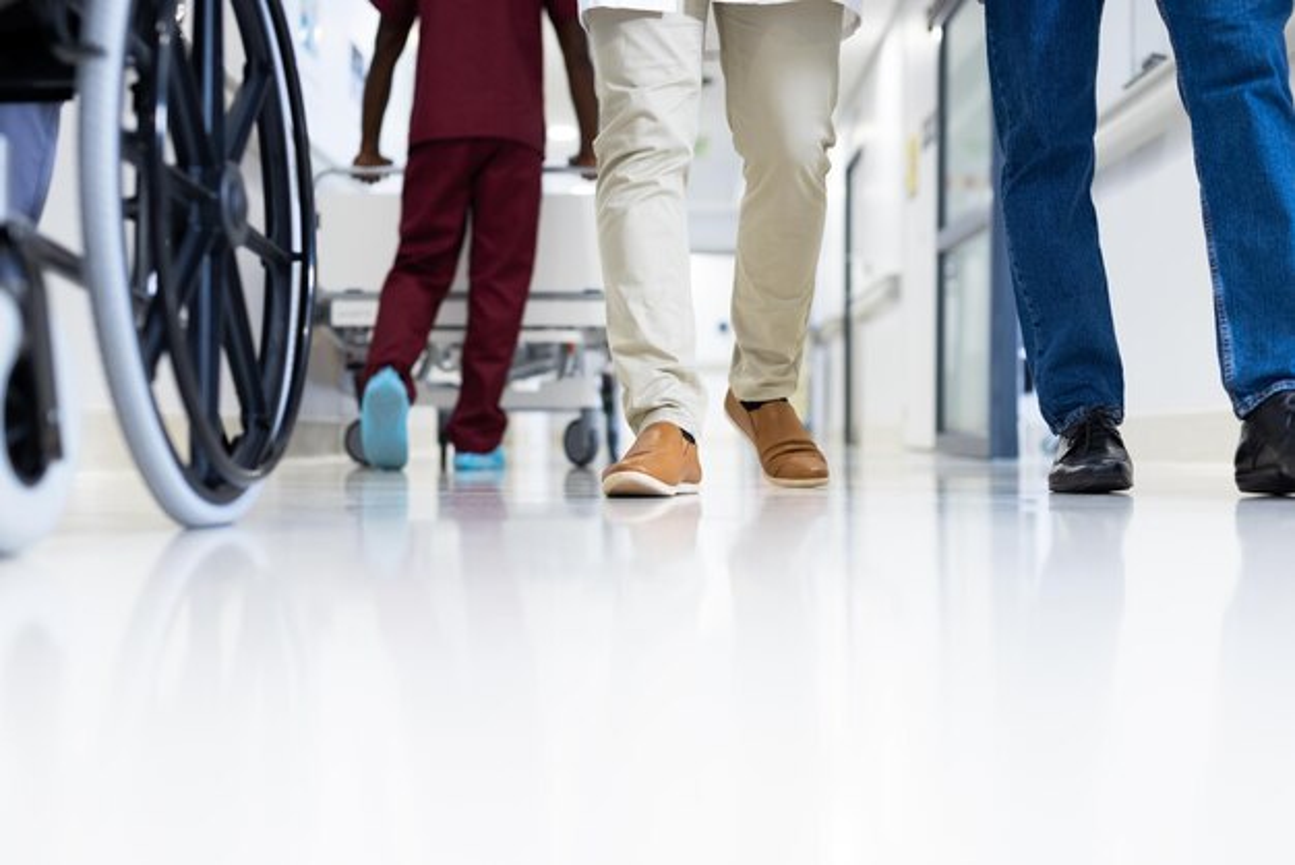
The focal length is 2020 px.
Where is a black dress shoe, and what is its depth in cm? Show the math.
Pixel: (1091, 458)
Opposite edges: (1060, 491), (1118, 427)
Apparent size = √((1118 − 1060)² + (491 − 427)²) = 86 px
Real size ≈ 16.0 cm
Distance from the camera = focal length × real size ÷ apparent size = 2020 × 16.0 ÷ 86 = 375.8 cm
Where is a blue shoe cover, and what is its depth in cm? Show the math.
Pixel: (385, 421)
Opposite edges: (383, 369), (385, 468)
Apparent size = √((385 − 383)² + (468 − 369)²) = 99 px
Real size ≈ 23.9 cm
Distance from the camera = focal length × real size ÷ apparent size = 2020 × 23.9 ÷ 99 = 487.7 cm
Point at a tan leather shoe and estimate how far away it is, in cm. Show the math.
Pixel: (654, 466)
Opposite edges: (603, 485), (696, 450)
Apparent size = √((696 − 603)² + (485 − 450)²) = 99 px
Real size ≈ 17.6 cm
Distance from the camera = focal length × real size ÷ apparent size = 2020 × 17.6 ÷ 99 = 359.1 cm
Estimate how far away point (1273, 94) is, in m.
3.41
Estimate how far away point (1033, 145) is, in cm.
376.7
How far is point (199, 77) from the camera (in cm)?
298.8
